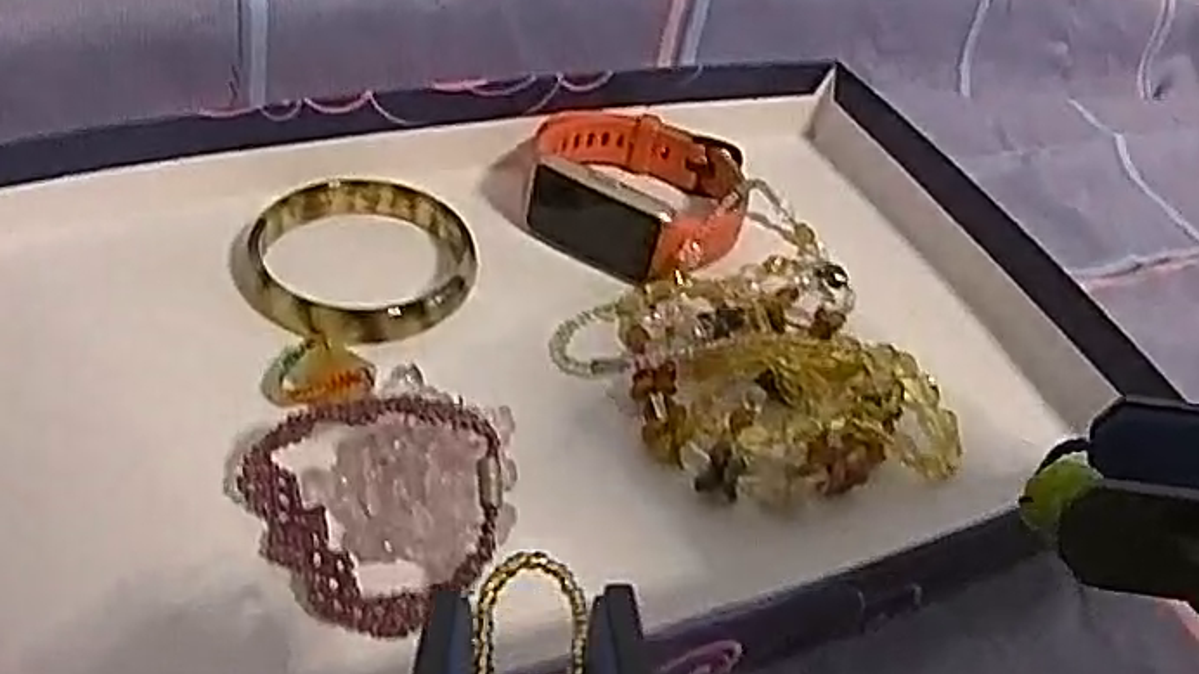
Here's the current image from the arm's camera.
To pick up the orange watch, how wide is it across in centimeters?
6.1
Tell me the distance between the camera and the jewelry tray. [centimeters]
19.0
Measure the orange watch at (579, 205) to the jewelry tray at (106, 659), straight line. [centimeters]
17.3
